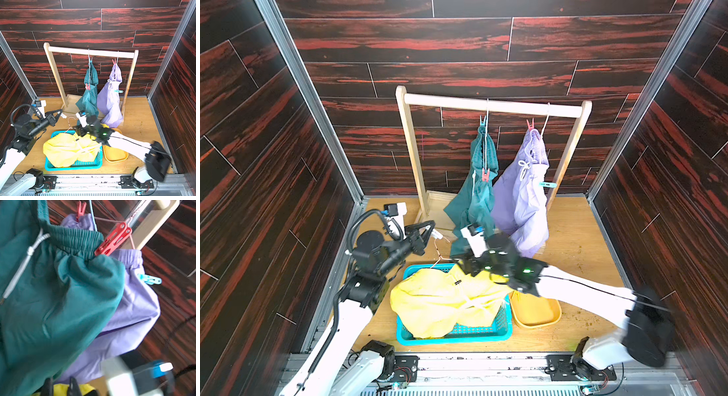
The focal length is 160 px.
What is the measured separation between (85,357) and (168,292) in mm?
516

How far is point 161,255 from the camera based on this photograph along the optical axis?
79.7 cm

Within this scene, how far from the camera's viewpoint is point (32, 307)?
265 millimetres

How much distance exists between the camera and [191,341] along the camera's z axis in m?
0.740

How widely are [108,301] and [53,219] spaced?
444 mm

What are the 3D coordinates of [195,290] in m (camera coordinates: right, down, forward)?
(0.353, -0.029, 0.739)

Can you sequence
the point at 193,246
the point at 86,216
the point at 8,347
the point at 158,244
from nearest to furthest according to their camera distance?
the point at 8,347, the point at 86,216, the point at 193,246, the point at 158,244

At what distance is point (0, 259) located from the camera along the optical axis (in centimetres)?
33.5

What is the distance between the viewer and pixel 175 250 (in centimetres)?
77.2

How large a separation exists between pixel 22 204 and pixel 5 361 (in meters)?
0.326

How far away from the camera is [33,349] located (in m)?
0.268

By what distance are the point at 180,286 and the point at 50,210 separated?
22.67 inches

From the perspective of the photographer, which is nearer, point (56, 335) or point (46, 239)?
point (56, 335)

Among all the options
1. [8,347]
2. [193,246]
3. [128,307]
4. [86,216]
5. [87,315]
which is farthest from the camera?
[193,246]

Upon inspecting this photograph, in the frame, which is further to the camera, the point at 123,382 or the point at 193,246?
the point at 193,246

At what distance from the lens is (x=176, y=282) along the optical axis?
0.765 metres

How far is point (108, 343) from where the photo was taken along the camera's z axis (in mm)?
388

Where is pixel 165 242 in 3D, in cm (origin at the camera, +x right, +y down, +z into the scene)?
(27.5, -22.5, 79.0)

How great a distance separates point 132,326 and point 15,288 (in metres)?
0.258

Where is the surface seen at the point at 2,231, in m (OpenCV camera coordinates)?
(-0.229, -0.151, 0.348)

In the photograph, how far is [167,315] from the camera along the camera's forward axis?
77.6 cm

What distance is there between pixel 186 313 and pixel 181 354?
153mm

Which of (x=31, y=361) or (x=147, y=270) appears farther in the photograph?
(x=147, y=270)
